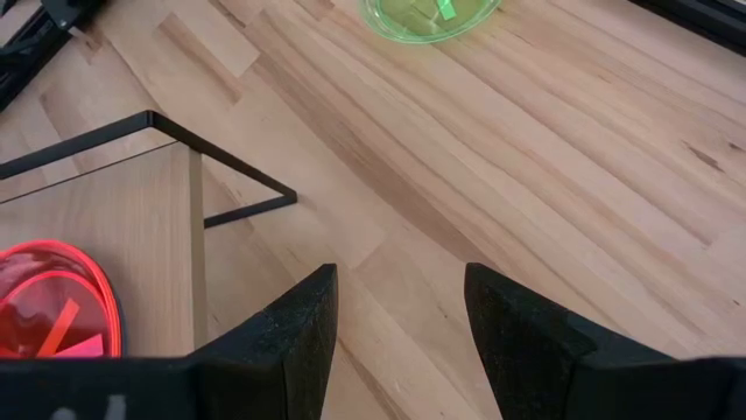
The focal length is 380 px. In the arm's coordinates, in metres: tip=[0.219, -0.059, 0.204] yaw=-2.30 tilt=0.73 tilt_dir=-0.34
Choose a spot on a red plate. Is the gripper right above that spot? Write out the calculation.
Red plate: at (58, 302)
Going straight down, the gripper lands at: (469, 311)
Offset right in the image ~ -0.239 m
Offset up in the image ~ 0.001 m
Image right, in the arm's axes = (cos(yaw), sin(yaw)) = (cos(-2.30), sin(-2.30)) = (-0.666, -0.746)
Image up, in the arm's axes = (-sin(yaw), cos(yaw)) = (0.746, -0.666)
Move = offset right * image right + offset up * image up = -0.239 * (-0.666, -0.746) + 0.001 * (0.746, -0.666) = (0.160, 0.178) m
Target = tip + move = (0.219, -0.059) + (0.160, 0.178) = (0.379, 0.119) m
Length of the move = sqrt(0.160**2 + 0.178**2) = 0.239 m
Lined up (within 0.02 m)? 0.239 >= 0.02, so no
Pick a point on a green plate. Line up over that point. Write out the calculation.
Green plate: at (410, 21)
Going straight down, the gripper lands at: (469, 311)
Offset right in the image ~ -0.036 m
Offset up in the image ~ 0.296 m
Image right, in the arm's axes = (cos(yaw), sin(yaw)) = (cos(-2.30), sin(-2.30)) = (-0.666, -0.746)
Image up, in the arm's axes = (-sin(yaw), cos(yaw)) = (0.746, -0.666)
Move = offset right * image right + offset up * image up = -0.036 * (-0.666, -0.746) + 0.296 * (0.746, -0.666) = (0.245, -0.170) m
Target = tip + move = (0.219, -0.059) + (0.245, -0.170) = (0.464, -0.229) m
Length of the move = sqrt(0.245**2 + (-0.170)**2) = 0.298 m
Already lined up (within 0.02 m)? 0.298 >= 0.02, so no
